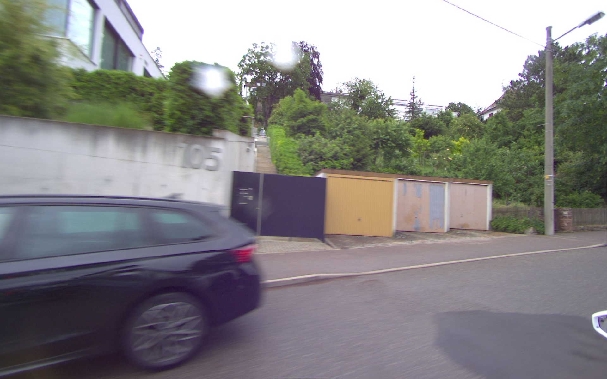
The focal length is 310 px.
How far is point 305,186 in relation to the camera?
10.6m

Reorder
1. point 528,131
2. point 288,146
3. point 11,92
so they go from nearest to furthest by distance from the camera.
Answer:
point 11,92, point 288,146, point 528,131

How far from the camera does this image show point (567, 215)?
1456 cm

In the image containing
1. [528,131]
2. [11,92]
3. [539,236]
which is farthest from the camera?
[528,131]

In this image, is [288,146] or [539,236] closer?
[539,236]

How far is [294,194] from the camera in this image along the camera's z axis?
10.4 meters

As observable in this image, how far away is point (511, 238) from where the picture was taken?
10.9 meters

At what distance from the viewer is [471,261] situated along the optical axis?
24.0ft

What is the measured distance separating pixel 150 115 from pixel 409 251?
33.3ft

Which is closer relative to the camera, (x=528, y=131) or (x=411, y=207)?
(x=411, y=207)

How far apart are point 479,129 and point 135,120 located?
47.0 m

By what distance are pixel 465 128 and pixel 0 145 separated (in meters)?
46.6

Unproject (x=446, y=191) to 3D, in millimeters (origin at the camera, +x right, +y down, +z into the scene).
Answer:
(6198, -14, 13723)

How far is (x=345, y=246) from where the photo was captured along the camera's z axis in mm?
9195

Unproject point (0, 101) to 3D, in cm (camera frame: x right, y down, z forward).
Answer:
(-673, -191, 686)

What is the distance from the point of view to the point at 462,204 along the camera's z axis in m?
15.1

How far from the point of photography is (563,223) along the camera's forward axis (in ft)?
47.2

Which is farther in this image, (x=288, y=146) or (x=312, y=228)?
(x=288, y=146)

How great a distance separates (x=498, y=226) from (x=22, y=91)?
690 inches

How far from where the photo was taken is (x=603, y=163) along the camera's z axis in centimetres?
2011

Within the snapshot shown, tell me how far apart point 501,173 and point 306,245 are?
764 inches

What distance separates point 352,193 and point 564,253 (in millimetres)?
6476

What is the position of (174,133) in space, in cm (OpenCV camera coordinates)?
(-288, -124, 681)
